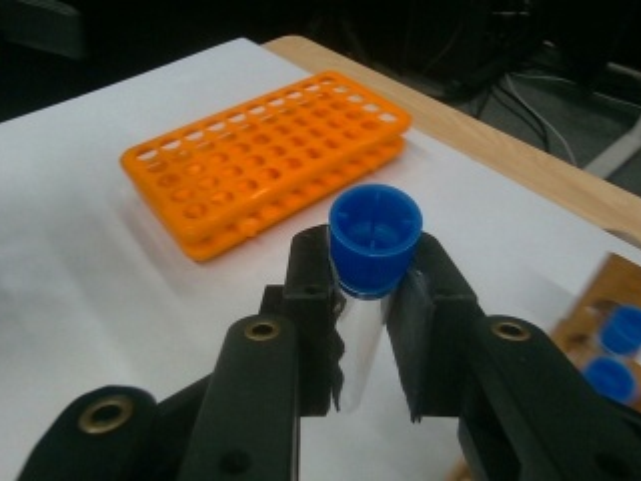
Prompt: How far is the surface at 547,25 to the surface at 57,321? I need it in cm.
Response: 212.8 centimetres.

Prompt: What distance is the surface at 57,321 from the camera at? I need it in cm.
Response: 31.5 centimetres.

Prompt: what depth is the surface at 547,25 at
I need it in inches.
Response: 71.8 inches.

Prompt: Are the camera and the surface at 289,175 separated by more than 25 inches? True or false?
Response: False.

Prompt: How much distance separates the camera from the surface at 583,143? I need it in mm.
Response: 1535 millimetres.

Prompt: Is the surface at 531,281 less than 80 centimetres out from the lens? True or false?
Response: True.

